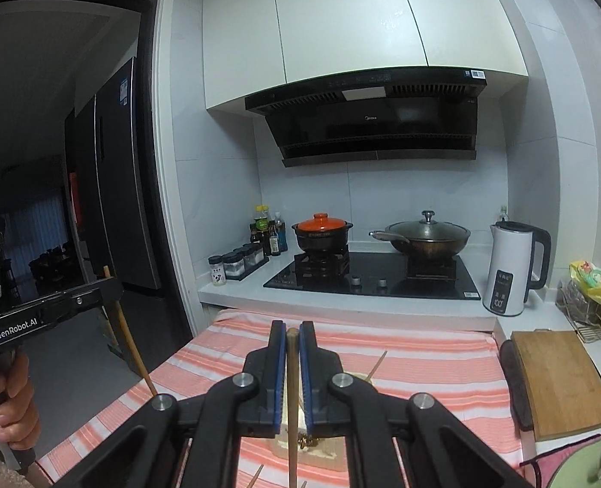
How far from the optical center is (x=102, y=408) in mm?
1088

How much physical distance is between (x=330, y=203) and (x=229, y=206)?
484 mm

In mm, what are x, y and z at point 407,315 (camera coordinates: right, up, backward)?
(292, -193, -658)

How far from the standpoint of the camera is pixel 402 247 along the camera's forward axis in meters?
0.850

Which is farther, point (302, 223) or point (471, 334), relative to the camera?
point (302, 223)

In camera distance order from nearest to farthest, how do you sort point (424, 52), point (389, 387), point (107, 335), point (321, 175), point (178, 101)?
1. point (389, 387)
2. point (424, 52)
3. point (178, 101)
4. point (321, 175)
5. point (107, 335)

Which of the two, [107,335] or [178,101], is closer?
[178,101]

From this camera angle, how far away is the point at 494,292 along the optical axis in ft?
1.856

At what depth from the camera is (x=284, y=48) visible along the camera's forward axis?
2.549 feet

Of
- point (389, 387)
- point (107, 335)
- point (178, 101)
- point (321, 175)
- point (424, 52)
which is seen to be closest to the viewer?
point (389, 387)

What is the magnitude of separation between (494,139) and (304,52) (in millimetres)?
891

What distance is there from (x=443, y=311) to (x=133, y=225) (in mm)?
1181

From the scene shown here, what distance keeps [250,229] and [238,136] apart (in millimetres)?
473

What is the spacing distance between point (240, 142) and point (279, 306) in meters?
0.840

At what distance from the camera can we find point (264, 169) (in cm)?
136.1

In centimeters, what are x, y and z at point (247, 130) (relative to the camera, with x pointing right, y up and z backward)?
(-26.7, 59.0, -126.2)

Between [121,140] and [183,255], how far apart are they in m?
0.592

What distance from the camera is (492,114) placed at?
2.792 feet

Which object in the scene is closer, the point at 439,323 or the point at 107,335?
the point at 439,323

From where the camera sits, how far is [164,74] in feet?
2.381

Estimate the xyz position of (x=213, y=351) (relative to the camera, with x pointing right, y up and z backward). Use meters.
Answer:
(-0.243, -0.298, -0.666)

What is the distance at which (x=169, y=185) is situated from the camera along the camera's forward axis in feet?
2.706

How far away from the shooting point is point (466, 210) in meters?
1.025
